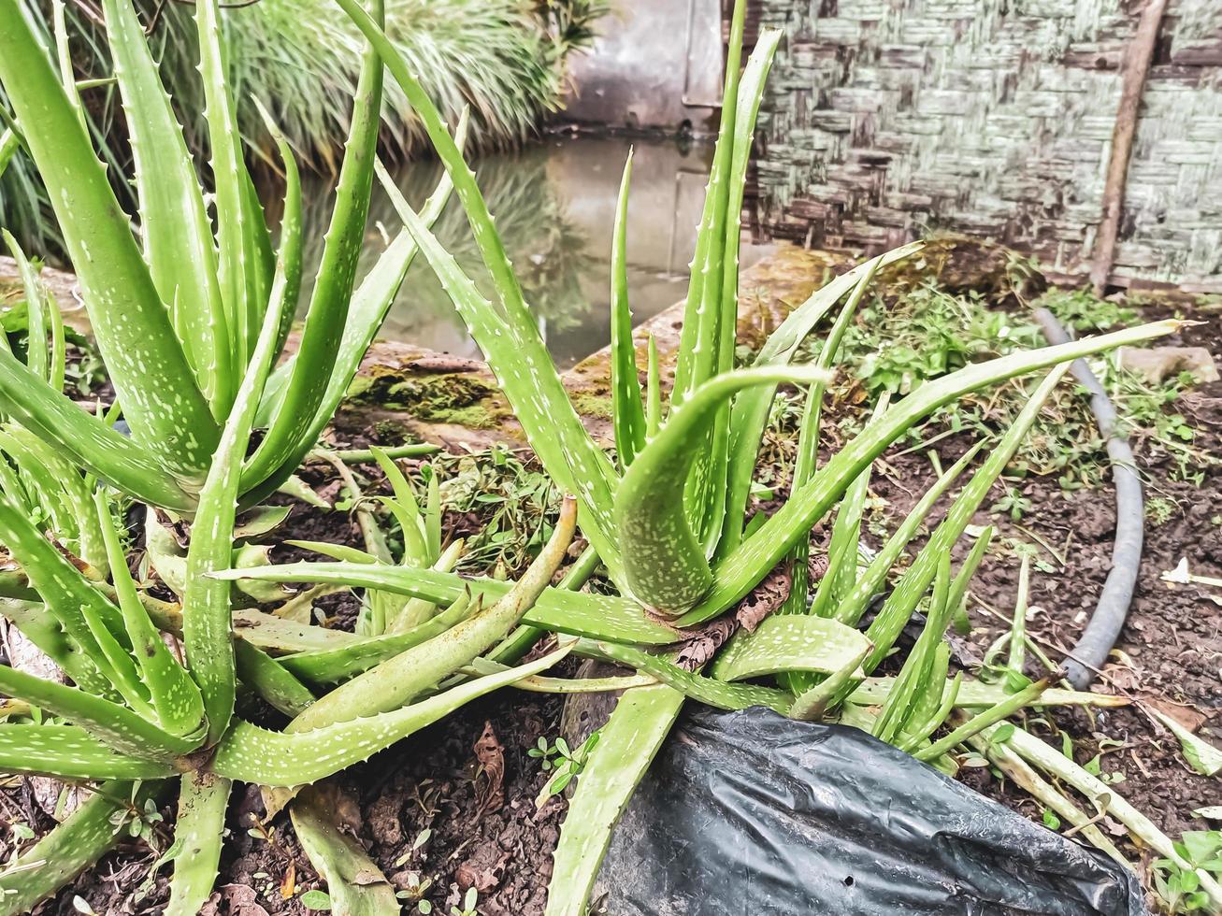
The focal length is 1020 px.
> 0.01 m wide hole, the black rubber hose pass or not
no
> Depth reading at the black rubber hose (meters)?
Roughly 1.20 m.
